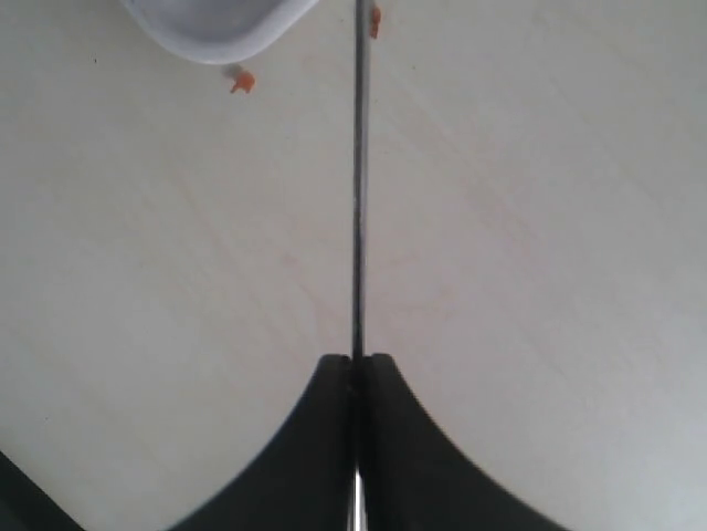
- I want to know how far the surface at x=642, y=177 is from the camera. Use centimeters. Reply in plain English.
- As far as I can tell, the surface at x=642, y=177 is 17 centimeters from the camera.
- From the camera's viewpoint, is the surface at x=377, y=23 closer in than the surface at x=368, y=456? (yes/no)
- no
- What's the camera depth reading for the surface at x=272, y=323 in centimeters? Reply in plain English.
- From the lens, the surface at x=272, y=323 is about 22 centimeters away.
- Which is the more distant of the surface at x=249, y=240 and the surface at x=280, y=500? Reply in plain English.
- Of the surface at x=249, y=240 and the surface at x=280, y=500, the camera is farther from the surface at x=249, y=240.
